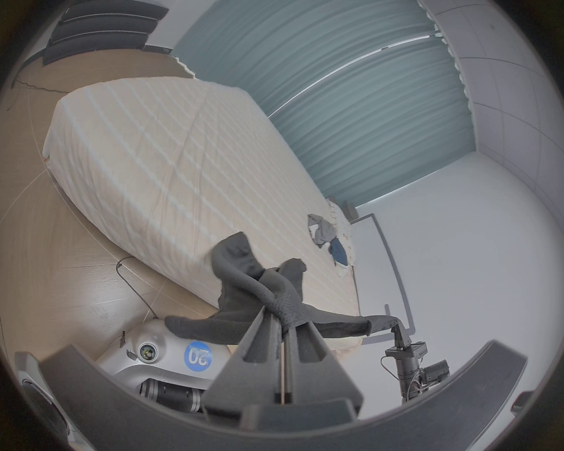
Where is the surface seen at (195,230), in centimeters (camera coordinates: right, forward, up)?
(-21.1, 34.3, -1.3)

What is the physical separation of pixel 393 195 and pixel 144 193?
244.1 centimetres

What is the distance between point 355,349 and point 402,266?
33.26 inches

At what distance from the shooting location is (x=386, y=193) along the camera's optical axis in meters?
1.910

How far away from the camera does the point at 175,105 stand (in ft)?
1.291

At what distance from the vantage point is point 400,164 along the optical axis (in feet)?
5.211

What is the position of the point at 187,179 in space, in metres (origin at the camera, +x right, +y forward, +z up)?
(-0.257, 0.369, 0.126)

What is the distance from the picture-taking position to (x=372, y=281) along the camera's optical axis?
4.151 feet

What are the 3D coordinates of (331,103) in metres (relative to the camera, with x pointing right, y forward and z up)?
(0.534, 1.315, 1.303)

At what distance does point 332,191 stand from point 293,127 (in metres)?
1.000

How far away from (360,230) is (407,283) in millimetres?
867

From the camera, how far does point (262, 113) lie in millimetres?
1203

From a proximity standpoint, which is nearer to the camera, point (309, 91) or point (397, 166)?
point (309, 91)

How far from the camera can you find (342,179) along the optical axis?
6.210ft

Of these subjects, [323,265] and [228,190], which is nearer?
[228,190]

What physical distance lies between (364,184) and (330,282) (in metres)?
1.570

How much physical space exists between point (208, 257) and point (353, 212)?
2096 millimetres

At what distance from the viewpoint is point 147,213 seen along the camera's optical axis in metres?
0.263

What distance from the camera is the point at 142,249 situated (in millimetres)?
303

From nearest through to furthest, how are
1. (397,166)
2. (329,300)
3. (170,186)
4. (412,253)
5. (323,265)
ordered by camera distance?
(170,186)
(329,300)
(323,265)
(412,253)
(397,166)

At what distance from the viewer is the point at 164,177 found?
12.29 inches

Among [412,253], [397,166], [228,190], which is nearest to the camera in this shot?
[228,190]

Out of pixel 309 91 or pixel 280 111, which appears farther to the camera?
pixel 280 111
